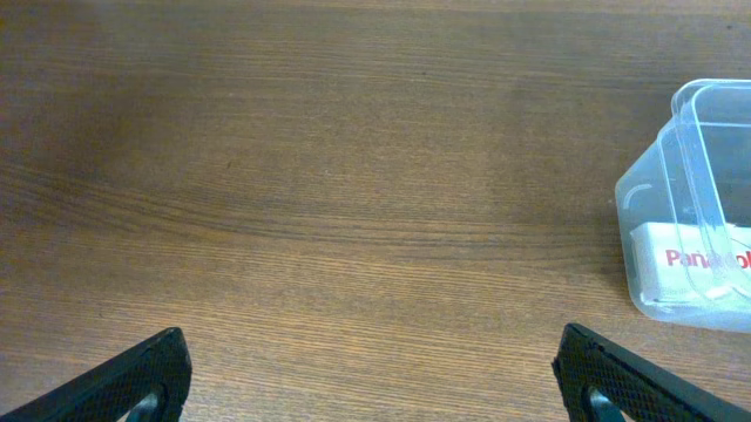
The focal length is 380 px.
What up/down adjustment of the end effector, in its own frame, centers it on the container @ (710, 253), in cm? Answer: Move the gripper 3.1 cm down.
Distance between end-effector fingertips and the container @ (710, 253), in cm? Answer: 19.6 cm from the fingertips.
